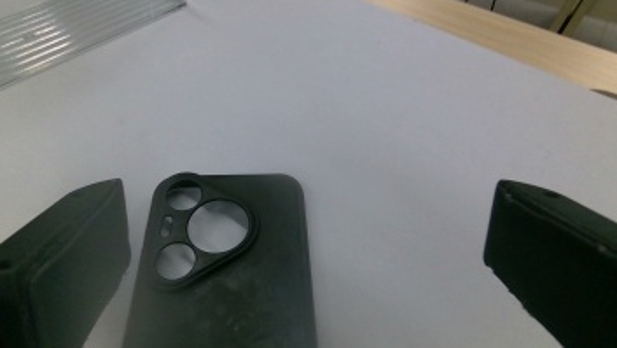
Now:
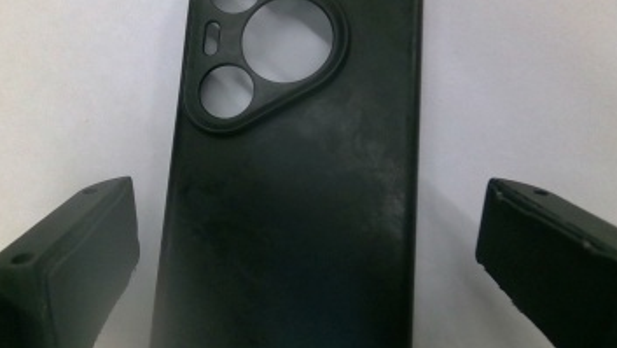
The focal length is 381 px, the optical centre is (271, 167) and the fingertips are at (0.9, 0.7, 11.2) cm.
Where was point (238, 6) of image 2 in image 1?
[185, 206]
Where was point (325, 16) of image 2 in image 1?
[243, 211]
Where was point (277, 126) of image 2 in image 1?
[211, 283]
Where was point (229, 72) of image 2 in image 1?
[177, 250]
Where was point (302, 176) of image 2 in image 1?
[230, 318]
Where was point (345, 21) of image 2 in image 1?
[255, 213]
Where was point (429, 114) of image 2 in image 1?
[318, 272]
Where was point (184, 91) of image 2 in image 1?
[142, 263]
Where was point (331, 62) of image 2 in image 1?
[247, 238]
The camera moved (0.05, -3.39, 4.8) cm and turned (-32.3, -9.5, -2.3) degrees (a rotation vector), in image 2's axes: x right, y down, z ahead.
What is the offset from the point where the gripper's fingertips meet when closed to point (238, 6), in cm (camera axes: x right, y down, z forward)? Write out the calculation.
Same point in image 1: (185, 206)
Lens distortion: small
Corrected for the turn = (185, 206) rotated by (32.3, 9.5, 2.3) degrees = (248, -24)
Parallax in y = -24 − 6 = -30 px
Pixels from centre = -24 − 167 = -191 px
Depth = (focal length × move down − pixels from centre × move ahead) / parallax = (381 × (-3.39) − (-191) × 4.8) / (-30) = (-1291.59 − (-916.8)) / (-30) = -374.79 / (-30) = 12.5 cm
Right of the camera = (x − centre x) × depth / focal length = (238 − 271) × 12.5 / 381 = -1.1 cm
Down from the camera = (y − centre y) × depth / focal length = (6 − 167) × 12.5 / 381 = -5.3 cm
From the fingertips = (right, down, depth) − fingertips = (-1.1, -5.3, 12.5) − (0.9, 0.7, 11.2) = (-2.0, -6.0, 1.3) cm
Between the fingers? no
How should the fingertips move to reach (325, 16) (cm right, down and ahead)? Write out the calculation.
Same point in image 1: (243, 211)
Lens distortion: small
Corrected for the turn = (243, 211) rotated by (32.3, 9.5, 2.3) degrees = (311, -17)
Parallax in y = -17 − 16 = -33 px
Pixels from centre = -17 − 167 = -184 px
Depth = (focal length × move down − pixels from centre × move ahead) / parallax = (381 × (-3.39) − (-184) × 4.8) / (-33) = (-1291.59 − (-883.2)) / (-33) = -408.39 / (-33) = 12.4 cm
Right of the camera = (x − centre x) × depth / focal length = (325 − 271) × 12.4 / 381 = 1.8 cm
Down from the camera = (y − centre y) × depth / focal length = (16 − 167) × 12.4 / 381 = -4.9 cm
From the fingertips = (right, down, depth) − fingertips = (1.8, -4.9, 12.4) − (0.9, 0.7, 11.2) = (0.9, -5.6, 1.2) cm
Between the fingers? no
